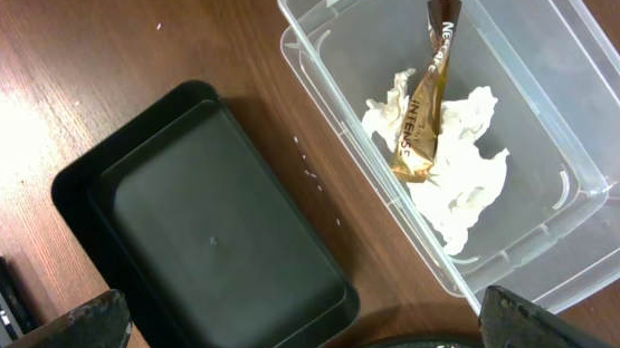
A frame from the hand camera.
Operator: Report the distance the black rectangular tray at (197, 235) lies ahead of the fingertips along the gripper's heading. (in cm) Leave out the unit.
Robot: 23.6
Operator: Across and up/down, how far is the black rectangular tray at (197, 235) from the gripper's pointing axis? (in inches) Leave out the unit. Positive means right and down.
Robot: (-4.4, 5.6)
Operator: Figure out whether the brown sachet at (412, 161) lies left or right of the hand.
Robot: right
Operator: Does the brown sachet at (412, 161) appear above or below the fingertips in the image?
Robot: above
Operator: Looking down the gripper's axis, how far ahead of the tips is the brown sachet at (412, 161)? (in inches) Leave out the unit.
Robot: 9.3
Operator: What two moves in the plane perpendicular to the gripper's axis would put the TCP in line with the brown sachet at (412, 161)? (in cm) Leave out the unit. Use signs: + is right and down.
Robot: (9.6, 5.9)
